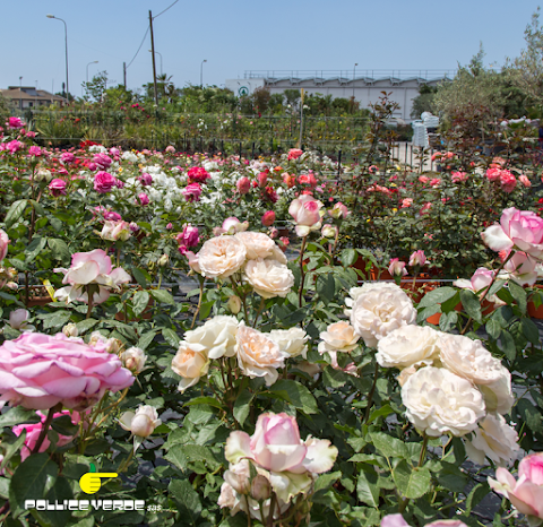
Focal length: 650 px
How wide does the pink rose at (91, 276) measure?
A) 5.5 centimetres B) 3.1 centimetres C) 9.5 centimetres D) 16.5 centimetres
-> C)
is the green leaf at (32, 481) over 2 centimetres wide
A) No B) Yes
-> B)
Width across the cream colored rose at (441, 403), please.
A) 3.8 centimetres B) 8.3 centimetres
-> B)
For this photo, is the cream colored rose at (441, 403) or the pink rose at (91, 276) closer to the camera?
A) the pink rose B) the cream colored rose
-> B)
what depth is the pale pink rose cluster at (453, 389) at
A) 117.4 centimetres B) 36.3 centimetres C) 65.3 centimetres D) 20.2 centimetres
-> C)
